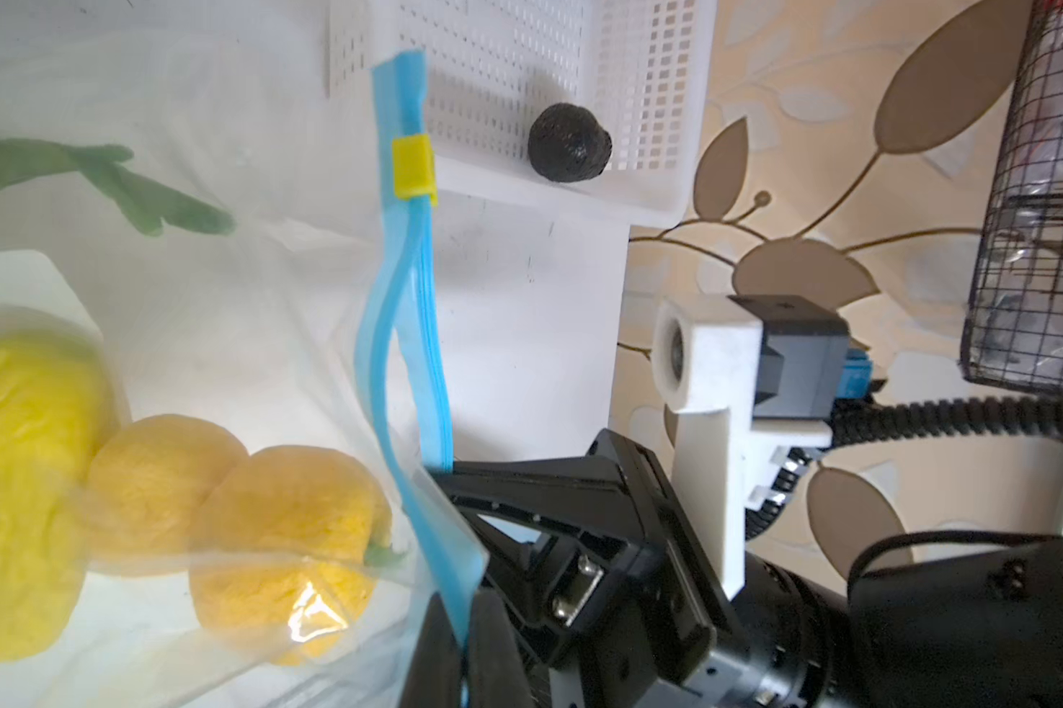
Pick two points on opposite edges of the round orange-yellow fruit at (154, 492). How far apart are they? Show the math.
Physical span ≈ 3.6 cm
Edge pixels: (94, 458), (194, 515)
Apparent span = √((194 − 94)² + (515 − 458)²) = 115 px
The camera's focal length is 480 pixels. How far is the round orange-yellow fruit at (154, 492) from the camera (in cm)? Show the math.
Distance = focal length × physical span ÷ apparent span = 480 × 3.6 ÷ 115 = 15.0 cm
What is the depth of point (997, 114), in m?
0.425
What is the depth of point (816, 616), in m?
0.177
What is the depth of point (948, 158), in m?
0.448
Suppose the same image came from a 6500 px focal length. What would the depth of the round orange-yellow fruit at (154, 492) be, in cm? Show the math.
Distance = focal length × physical span ÷ apparent span = 6500 × 3.6 ÷ 115 = 203.5 cm
